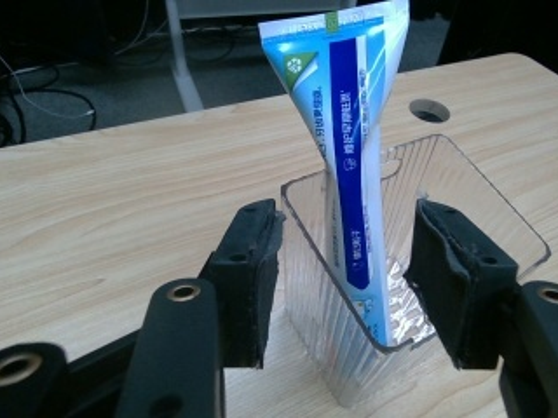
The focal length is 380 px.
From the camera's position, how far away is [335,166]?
0.489 feet

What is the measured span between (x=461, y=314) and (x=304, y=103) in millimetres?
103

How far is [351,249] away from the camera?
0.163 metres

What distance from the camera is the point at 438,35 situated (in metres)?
2.096

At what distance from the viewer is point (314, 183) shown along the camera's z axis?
18.9cm

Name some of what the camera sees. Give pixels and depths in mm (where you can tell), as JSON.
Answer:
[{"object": "blue-and-white toothpaste tube", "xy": [356, 164], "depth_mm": 148}, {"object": "clear ribbed plastic holder", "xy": [403, 216]}]

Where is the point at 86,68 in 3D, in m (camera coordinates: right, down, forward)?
(-0.817, -0.599, 1.676)

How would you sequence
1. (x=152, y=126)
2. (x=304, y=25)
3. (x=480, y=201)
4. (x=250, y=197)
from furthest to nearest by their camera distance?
1. (x=152, y=126)
2. (x=250, y=197)
3. (x=480, y=201)
4. (x=304, y=25)

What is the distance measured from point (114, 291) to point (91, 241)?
51 mm

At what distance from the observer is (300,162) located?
0.368m

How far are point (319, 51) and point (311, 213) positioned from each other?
0.079 metres

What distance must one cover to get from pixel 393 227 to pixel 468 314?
18.8 centimetres

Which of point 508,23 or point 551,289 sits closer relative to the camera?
point 551,289

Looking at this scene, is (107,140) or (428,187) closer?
(428,187)

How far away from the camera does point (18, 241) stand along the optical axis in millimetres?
298

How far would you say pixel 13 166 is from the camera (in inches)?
13.76

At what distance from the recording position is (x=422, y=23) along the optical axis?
2.205m

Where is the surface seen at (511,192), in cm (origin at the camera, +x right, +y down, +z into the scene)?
(22.6, -1.6, 34.9)
